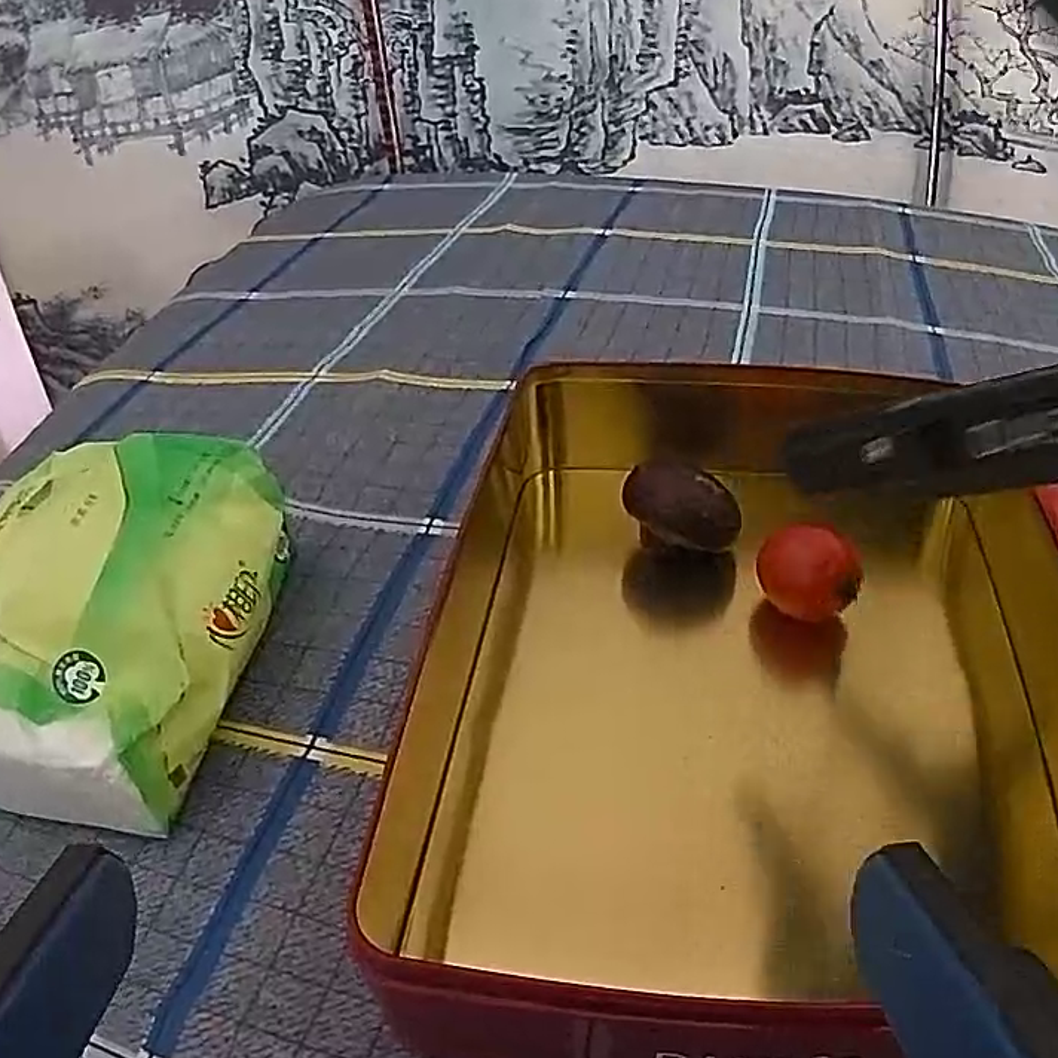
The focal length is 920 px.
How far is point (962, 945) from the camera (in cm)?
7.9
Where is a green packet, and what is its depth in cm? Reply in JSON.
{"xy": [67, 667], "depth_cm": 23.8}
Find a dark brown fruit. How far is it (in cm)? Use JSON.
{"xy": [678, 507], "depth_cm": 29.1}
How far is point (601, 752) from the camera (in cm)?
25.5
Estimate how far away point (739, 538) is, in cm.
31.7
